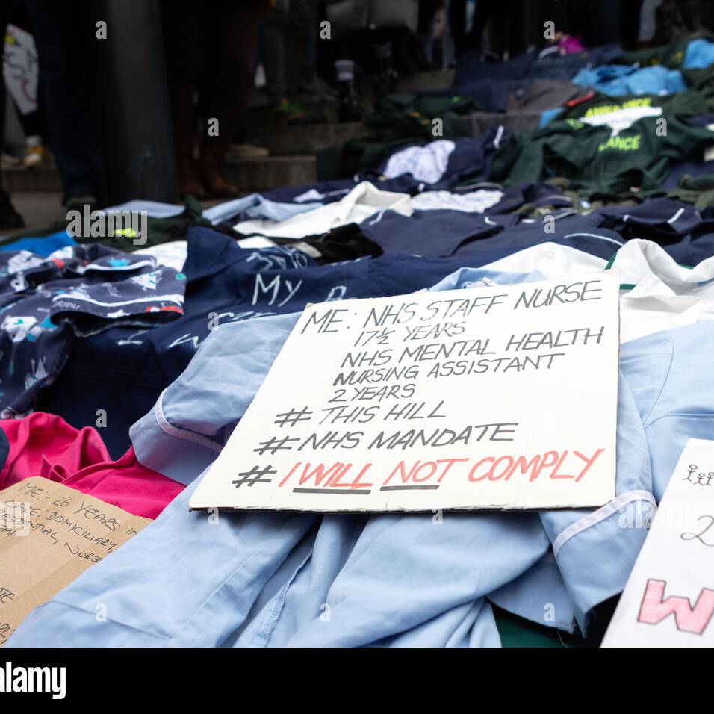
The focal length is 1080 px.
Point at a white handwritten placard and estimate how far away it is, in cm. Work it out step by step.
Pixel: (434, 405)
Opposite edges: (192, 495), (614, 367)
Size in the image = sqrt((614 - 192)^2 + (495 - 367)^2) = 441 px
Physical size: about 38.4 cm
Depth = focal length * physical size / size in the image = 1080 * 38.4 / 441 = 94.0 cm
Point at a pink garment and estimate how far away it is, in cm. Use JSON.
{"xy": [82, 464], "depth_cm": 112.3}
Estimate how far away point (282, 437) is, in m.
0.95
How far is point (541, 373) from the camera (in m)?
0.94
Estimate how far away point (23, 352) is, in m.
1.31
